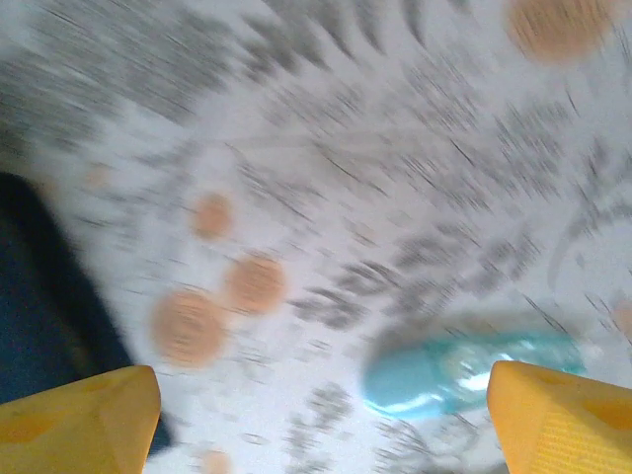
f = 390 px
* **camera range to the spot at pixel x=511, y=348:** 6.2in.
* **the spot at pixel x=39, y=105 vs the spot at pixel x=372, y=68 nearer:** The spot at pixel x=372, y=68.
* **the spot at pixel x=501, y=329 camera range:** 6.4in.
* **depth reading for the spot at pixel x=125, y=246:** 7.5in.
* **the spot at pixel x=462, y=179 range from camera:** 6.6in.
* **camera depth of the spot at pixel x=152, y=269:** 7.4in.
